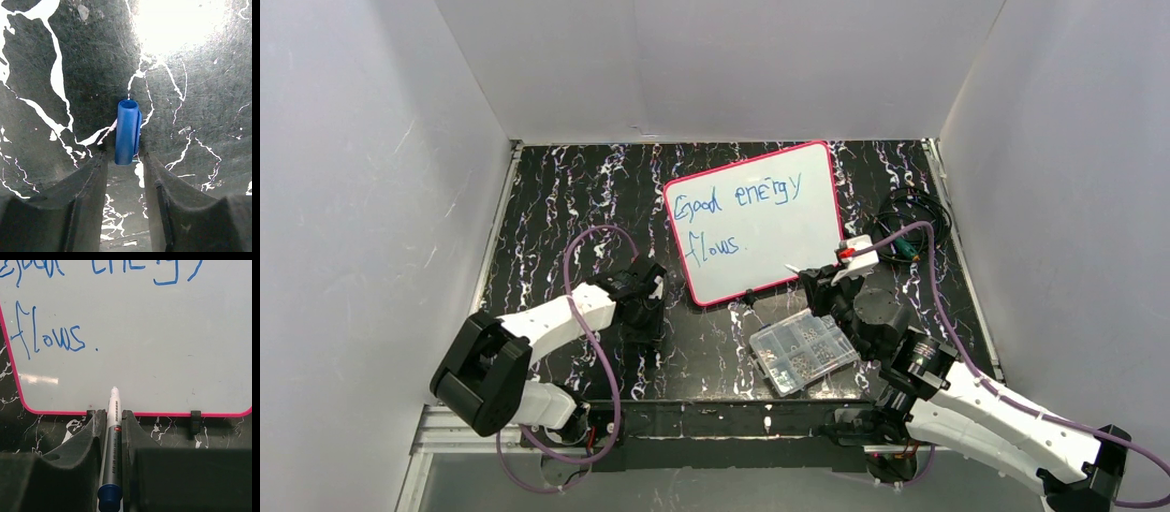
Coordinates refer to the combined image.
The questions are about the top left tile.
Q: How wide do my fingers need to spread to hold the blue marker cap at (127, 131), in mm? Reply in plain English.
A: For the blue marker cap at (127, 131), the width is 14 mm.
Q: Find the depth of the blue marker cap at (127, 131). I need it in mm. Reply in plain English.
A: The blue marker cap at (127, 131) is at a depth of 127 mm.
